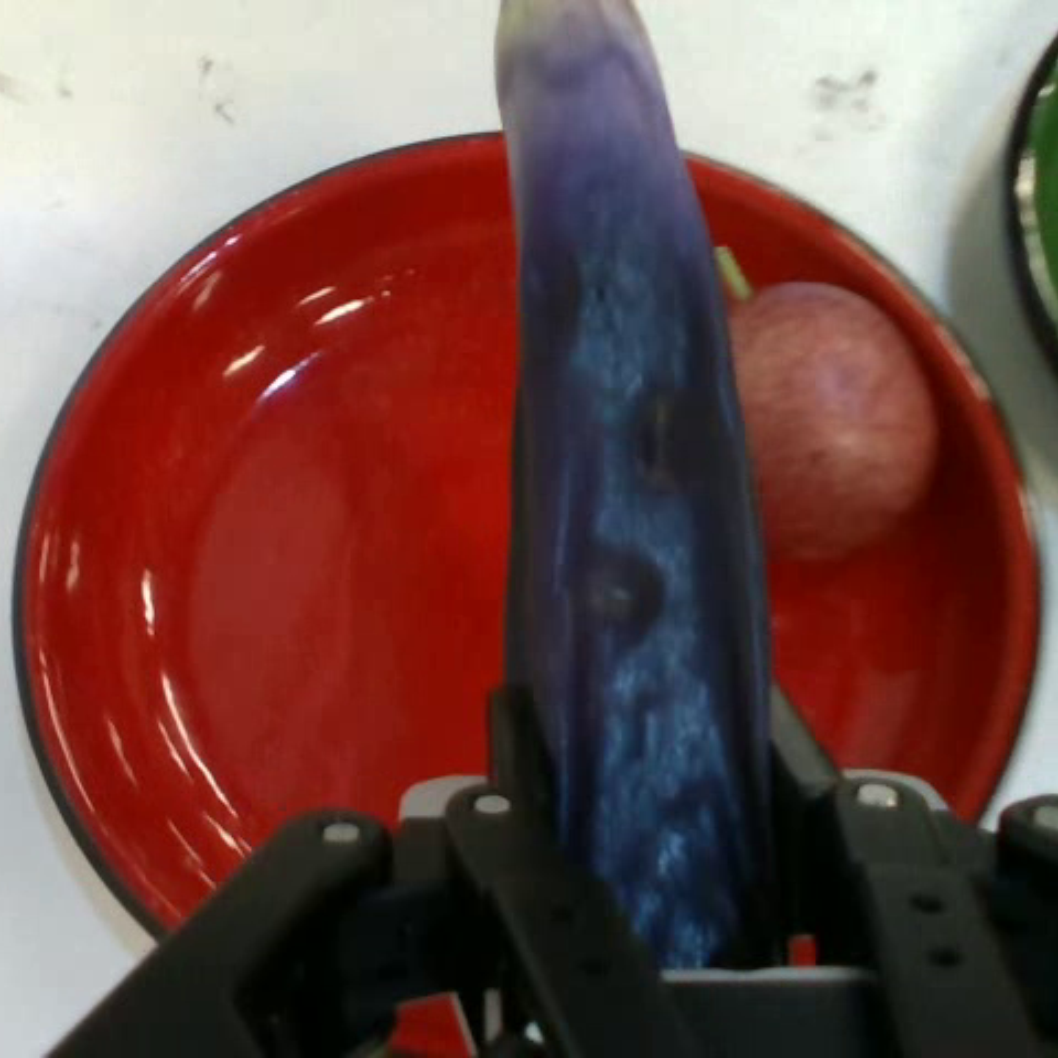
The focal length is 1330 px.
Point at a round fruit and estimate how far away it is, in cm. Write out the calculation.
Location: (834, 422)
Edge pixels: (818, 283), (867, 543)
Apparent span = sqrt((867 - 818)^2 + (543 - 283)^2) = 265 px
Physical span ≈ 6.2 cm
Depth = focal length * physical span / apparent span = 1330 * 6.2 / 265 = 31.1 cm
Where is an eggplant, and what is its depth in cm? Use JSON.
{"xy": [635, 554], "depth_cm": 15.6}
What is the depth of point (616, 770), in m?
0.150
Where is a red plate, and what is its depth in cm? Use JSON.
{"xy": [285, 574], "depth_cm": 35.4}
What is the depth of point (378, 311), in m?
0.374
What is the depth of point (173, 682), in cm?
34.4
